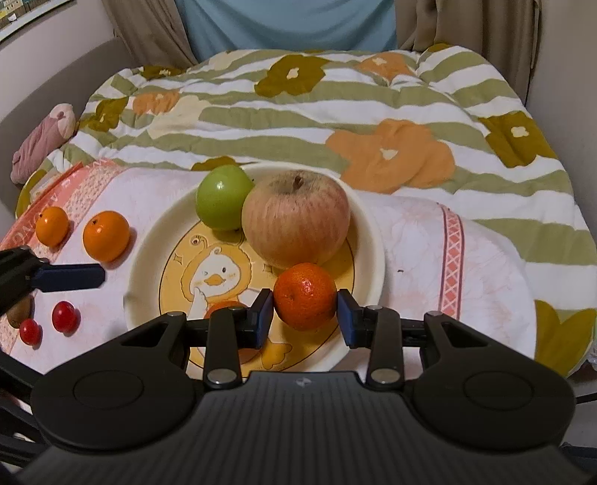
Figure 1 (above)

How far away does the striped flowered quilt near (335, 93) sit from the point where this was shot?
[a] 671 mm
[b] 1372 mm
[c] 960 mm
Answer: [a]
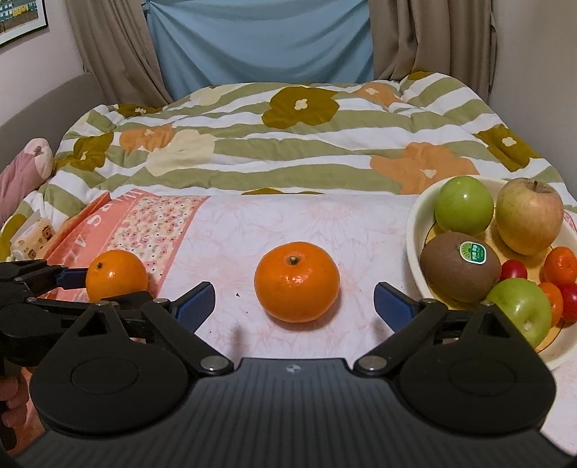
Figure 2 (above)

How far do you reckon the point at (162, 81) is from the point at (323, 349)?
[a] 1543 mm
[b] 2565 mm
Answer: [a]
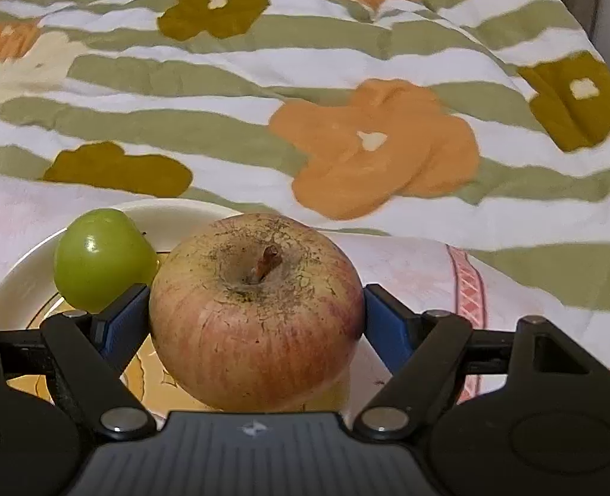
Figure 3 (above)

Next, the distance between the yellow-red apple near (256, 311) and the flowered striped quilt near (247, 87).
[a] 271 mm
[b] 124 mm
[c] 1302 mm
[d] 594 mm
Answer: [d]
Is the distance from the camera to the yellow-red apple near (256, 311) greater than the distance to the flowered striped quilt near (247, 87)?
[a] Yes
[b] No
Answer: [b]
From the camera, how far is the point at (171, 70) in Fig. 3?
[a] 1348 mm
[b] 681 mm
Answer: [b]
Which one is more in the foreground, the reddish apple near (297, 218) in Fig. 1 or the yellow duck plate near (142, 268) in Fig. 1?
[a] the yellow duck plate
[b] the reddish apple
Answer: [b]
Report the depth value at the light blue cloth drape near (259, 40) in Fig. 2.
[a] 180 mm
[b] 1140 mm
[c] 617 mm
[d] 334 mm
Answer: [b]
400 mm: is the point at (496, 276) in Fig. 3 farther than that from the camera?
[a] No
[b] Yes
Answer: [a]
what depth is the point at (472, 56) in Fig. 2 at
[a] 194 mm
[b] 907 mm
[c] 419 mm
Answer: [b]
